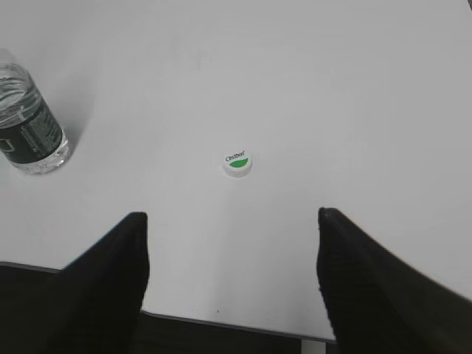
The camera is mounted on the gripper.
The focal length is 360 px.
The gripper tips — how far from the white cap at (x=238, y=161) (meters)?
0.258m

I'd like the distance from the camera to the dark green label. Give it in meters.
0.328m

Before grasping the dark green label, does the gripper need to go left? Write 1 for yes and 0 for no.
1

